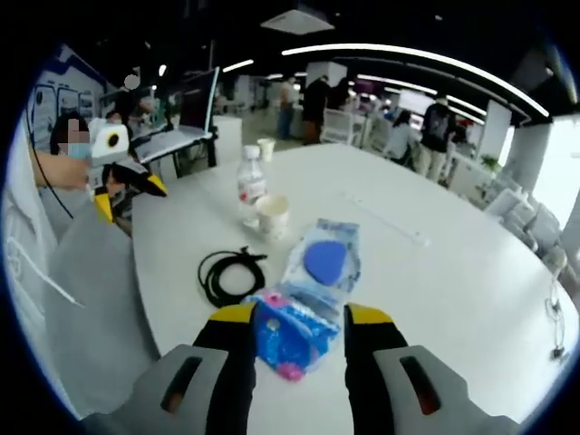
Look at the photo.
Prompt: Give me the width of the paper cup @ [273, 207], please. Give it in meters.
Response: 0.053 m.

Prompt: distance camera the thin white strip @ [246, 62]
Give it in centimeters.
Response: 377.2 cm.

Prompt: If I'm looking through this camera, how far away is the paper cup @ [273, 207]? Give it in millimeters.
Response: 361 mm.

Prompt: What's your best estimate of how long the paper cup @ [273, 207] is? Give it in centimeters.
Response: 8.9 cm.

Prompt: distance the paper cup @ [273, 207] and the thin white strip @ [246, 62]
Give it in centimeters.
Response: 564.8 cm.

